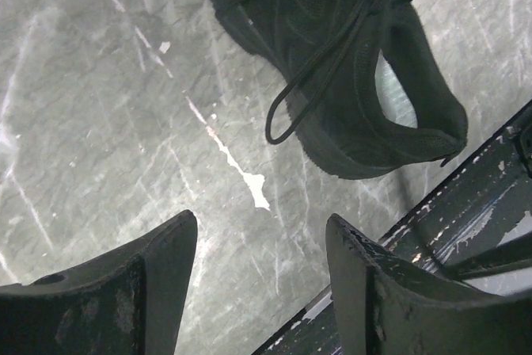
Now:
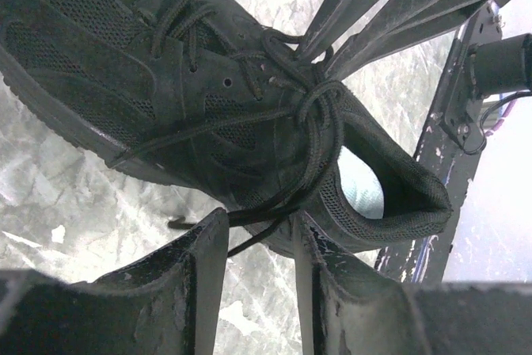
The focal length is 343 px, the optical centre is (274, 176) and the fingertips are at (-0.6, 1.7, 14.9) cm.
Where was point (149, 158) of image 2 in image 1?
[245, 7]
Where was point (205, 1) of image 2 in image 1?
out of view
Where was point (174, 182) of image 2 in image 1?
[255, 50]
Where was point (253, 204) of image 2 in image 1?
[304, 68]
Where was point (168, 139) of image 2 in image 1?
out of view
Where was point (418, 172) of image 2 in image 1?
[449, 101]
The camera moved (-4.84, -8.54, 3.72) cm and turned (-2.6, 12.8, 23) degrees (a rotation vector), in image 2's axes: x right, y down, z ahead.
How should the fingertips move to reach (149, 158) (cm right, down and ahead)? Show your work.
In image 1: (245, 7)
Lens distortion: small
Without the rotation = (245, 7) rotated by (2.6, -12.8, -23) degrees = (91, 18)
Shift in y = 18 − 158 = -140 px
Pixels from centre = 18 − 176 = -158 px
Depth = (focal length × move down − pixels from centre × move ahead) ÷ shift = (343 × (-8.54) − (-158) × 3.72) ÷ (-140) = (-2929.22 − (-587.76)) ÷ (-140) = -2341.46 ÷ (-140) = 16.7 cm
Right of the camera = (x − centre x) × depth ÷ focal length = (149 − 274) × 16.7 ÷ 343 = -6.1 cm
Down from the camera = (y − centre y) × depth ÷ focal length = (158 − 176) × 16.7 ÷ 343 = -0.9 cm
From the fingertips = (right, down, depth) − fingertips = (-6.1, -0.9, 16.7) − (-0.6, 1.7, 14.9) = (-5.5, -2.6, 1.8) cm
Between the fingers? no
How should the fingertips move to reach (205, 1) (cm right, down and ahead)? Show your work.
In image 1: out of view, so can't triangulate
Estimated depth ≈ 14.6 cm
Right of the camera = (x − centre x) × depth ÷ focal length = (205 − 274) × 14.6 ÷ 343 = -2.9 cm
Down from the camera = (y − centre y) × depth ÷ focal length = (1 − 176) × 14.6 ÷ 343 = -7.4 cm
From the fingertips = (right, down, depth) − fingertips = (-2.9, -7.4, 14.6) − (-0.6, 1.7, 14.9) = (-2.3, -9.1, -0.3) cm
Between the fingers? no
